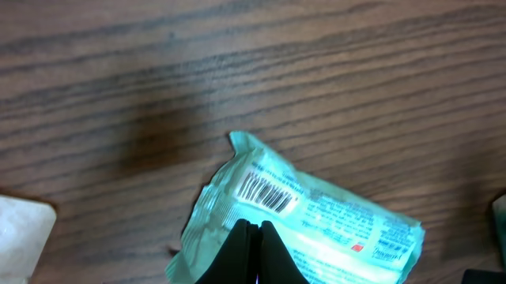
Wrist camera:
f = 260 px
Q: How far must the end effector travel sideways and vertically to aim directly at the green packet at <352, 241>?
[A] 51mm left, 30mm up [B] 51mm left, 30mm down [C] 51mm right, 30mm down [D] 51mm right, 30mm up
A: C
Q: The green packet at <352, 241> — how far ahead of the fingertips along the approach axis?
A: 24mm
